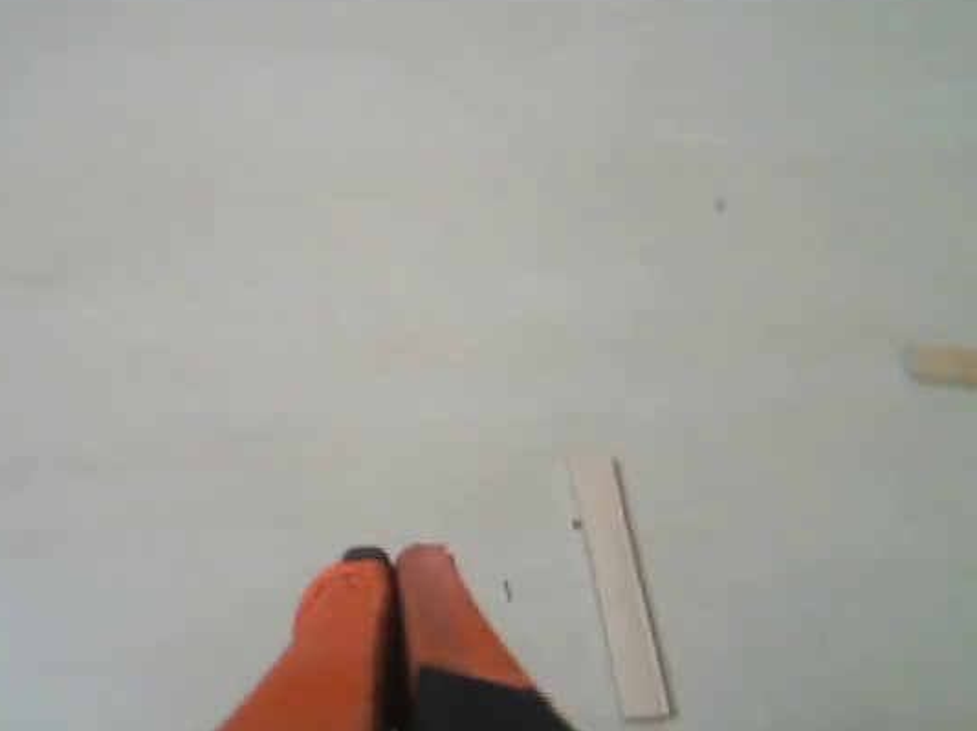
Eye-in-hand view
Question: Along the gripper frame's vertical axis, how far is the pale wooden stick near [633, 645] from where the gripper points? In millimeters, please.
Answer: Down: 153 mm.

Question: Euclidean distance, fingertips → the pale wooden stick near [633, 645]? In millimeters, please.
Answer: 265 mm.

